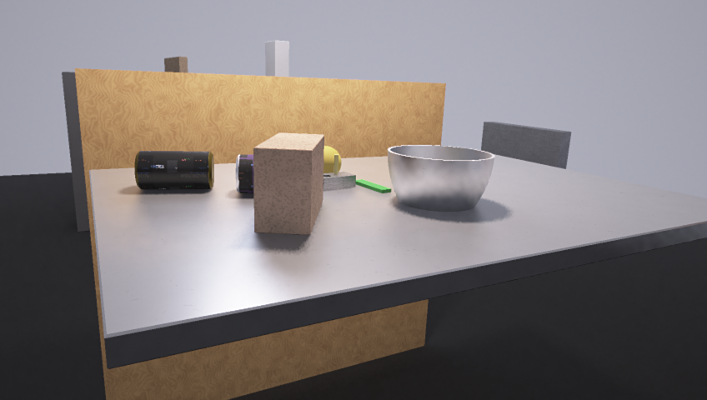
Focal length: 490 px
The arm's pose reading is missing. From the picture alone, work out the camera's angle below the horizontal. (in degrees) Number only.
14
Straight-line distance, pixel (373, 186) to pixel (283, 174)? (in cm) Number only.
31.8
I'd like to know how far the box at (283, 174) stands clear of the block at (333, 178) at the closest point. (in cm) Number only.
8.3
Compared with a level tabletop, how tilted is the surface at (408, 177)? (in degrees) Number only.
78
